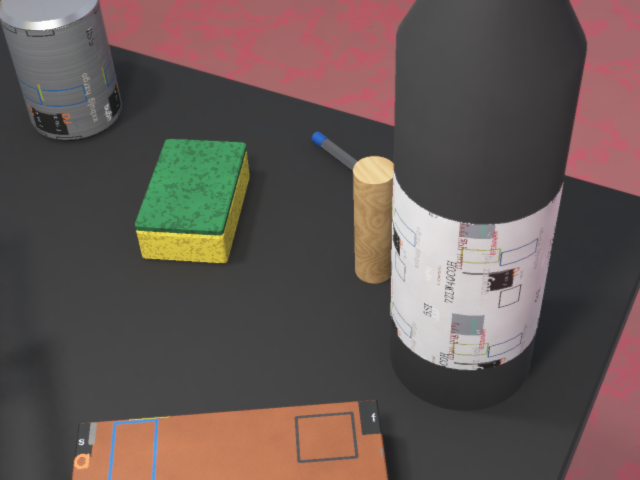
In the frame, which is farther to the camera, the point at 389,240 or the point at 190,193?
the point at 190,193

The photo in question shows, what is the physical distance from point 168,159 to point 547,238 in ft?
1.019

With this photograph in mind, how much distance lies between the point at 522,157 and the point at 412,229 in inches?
3.08

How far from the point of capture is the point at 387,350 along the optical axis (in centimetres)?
62.9

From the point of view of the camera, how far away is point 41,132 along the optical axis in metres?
0.791

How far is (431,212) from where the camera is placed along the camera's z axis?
492 mm

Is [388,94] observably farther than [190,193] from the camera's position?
Yes

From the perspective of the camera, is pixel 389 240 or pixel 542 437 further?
pixel 389 240

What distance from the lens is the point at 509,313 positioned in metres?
0.537

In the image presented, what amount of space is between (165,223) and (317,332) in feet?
0.421

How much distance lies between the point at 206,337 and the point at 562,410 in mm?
227

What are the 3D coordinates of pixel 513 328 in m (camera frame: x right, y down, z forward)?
(0.107, 0.049, 0.549)

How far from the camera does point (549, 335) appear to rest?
633mm

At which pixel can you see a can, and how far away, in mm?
(63, 65), 738 mm

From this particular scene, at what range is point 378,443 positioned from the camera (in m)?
0.540

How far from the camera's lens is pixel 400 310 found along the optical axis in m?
0.567

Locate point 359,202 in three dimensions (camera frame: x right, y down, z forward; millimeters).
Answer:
(25, -24, 624)

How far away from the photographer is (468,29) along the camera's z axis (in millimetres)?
425
